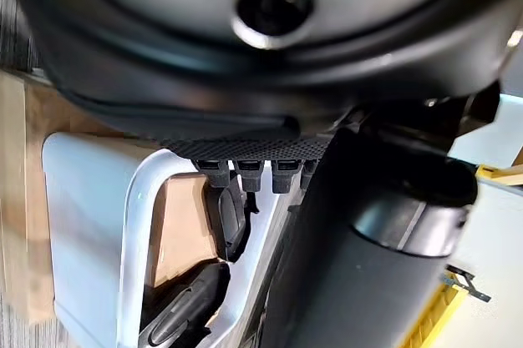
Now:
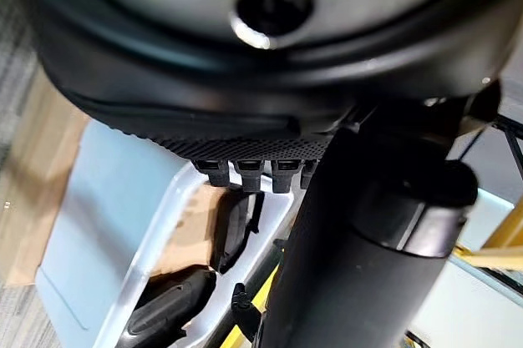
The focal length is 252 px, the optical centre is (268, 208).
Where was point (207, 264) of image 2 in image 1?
[215, 256]
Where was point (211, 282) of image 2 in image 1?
[225, 272]
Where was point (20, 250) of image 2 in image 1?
[28, 287]
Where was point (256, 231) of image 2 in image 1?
[257, 211]
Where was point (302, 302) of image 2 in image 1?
on the gripper
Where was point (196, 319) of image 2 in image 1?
[222, 309]
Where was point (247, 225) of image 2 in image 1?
[245, 207]
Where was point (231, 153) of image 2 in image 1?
on the gripper
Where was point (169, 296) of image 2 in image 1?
[181, 300]
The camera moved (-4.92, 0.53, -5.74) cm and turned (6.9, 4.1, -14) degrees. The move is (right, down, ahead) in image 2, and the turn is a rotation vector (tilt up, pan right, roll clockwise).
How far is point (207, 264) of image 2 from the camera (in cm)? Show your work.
Same point in image 1: (215, 256)
Lens distortion: small
With the camera's turn undone = (215, 256) rotated by (-6.9, -4.1, 14) degrees = (180, 272)
Shift in x = 180 − 207 = -27 px
Pixels from centre = 180 − 268 = -88 px
Depth = (focal length × move right − pixels from centre × move ahead) ÷ shift = (252 × (-4.92) − (-88) × (-5.74)) ÷ (-27) = (-1239.84 − 505.12) ÷ (-27) = -1744.96 ÷ (-27) = 64.6 cm
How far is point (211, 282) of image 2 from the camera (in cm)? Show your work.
Same point in image 1: (225, 272)
Lens distortion: small
With the camera's turn undone = (225, 272) rotated by (-6.9, -4.1, 14) degrees = (185, 291)
Shift in x = 185 − 211 = -26 px
Pixels from centre = 185 − 268 = -83 px
Depth = (focal length × move right − pixels from centre × move ahead) ÷ shift = (252 × (-4.92) − (-83) × (-5.74)) ÷ (-26) = (-1239.84 − 476.42) ÷ (-26) = -1716.26 ÷ (-26) = 66.0 cm
